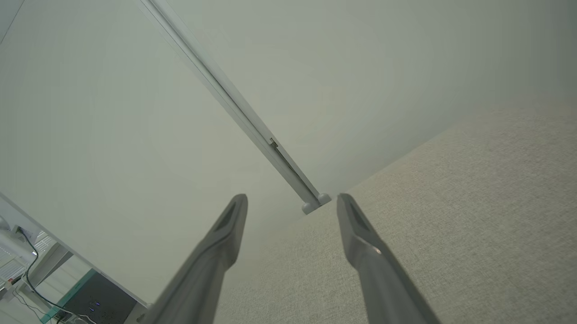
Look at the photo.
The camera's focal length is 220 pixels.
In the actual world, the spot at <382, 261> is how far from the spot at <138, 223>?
Approximately 105.3 centimetres
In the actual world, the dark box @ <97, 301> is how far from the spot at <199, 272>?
Approximately 254.2 centimetres
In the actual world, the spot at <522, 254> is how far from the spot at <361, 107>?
Approximately 56.6 centimetres
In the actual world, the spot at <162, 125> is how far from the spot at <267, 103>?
Approximately 35.5 centimetres
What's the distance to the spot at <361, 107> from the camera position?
Approximately 66.4 centimetres
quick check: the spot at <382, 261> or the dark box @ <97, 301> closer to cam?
The spot at <382, 261>
